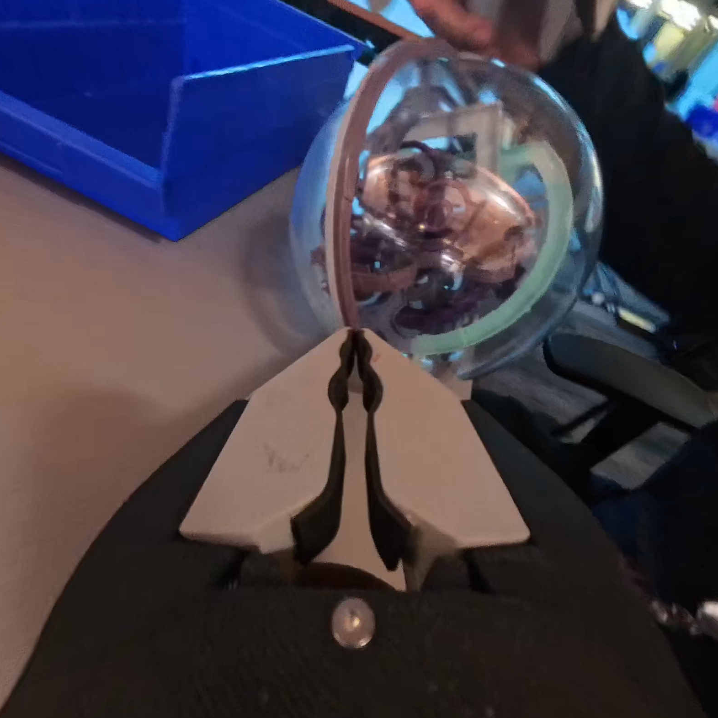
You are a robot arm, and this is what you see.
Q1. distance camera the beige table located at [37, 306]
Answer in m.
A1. Close to 0.195 meters.

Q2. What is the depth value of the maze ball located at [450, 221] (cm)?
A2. About 15.9 centimeters from the camera.

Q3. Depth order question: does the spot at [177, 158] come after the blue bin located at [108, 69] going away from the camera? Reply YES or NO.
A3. NO.

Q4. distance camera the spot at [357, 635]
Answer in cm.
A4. About 5.2 centimeters.

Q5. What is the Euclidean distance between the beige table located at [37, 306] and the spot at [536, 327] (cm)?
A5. It's about 25.6 centimeters.

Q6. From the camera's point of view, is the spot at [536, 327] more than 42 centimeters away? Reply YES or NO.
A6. NO.

